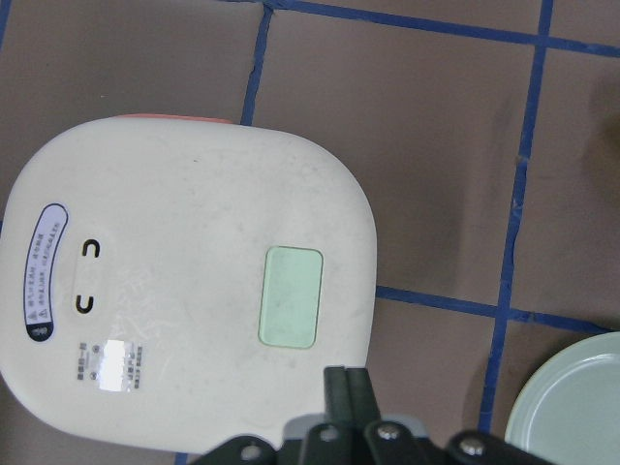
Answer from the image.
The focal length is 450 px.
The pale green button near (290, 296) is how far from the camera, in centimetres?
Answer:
20.3 centimetres
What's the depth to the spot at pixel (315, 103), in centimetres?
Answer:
39.9 centimetres
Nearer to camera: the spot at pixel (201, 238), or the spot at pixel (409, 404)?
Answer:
The spot at pixel (201, 238)
